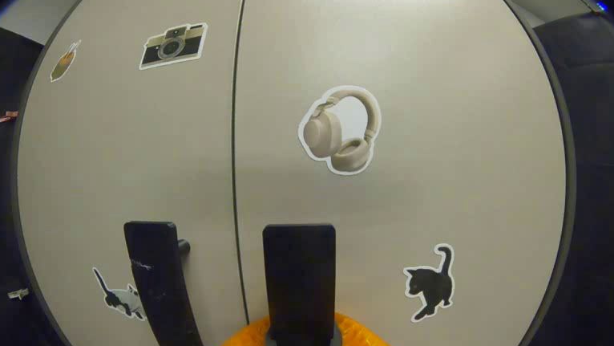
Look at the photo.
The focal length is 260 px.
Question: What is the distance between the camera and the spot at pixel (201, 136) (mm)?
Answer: The estimated depth of the spot at pixel (201, 136) from the camera is 136 mm.

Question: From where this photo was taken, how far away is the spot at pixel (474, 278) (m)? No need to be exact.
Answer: The spot at pixel (474, 278) lies at roughly 0.13 m from the camera.

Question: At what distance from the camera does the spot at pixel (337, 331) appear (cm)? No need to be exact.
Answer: In this image, the depth of the spot at pixel (337, 331) is roughly 10 cm.

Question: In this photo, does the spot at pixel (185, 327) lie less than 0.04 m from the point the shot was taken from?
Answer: No

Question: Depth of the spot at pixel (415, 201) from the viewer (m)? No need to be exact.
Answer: The distance from the camera to the spot at pixel (415, 201) is 0.13 m.

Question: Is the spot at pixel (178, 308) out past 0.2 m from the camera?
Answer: No

